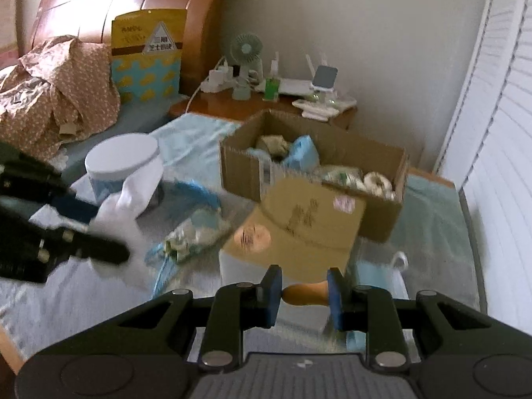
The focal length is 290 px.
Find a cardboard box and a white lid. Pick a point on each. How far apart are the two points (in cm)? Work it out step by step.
Cardboard box: pixel (302, 227), depth ≈ 25.1 cm
White lid: pixel (116, 156), depth ≈ 28.7 cm
Offset across the image ≈ 23.1 cm
Depth offset = 28.7 − 25.1 = 3.6 cm
Distance = √(offset across the image² + depth offset²) = √(23.1² + 3.6²) = 23.4 cm
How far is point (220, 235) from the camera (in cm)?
31.0
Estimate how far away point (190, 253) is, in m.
0.276
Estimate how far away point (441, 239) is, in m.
0.354
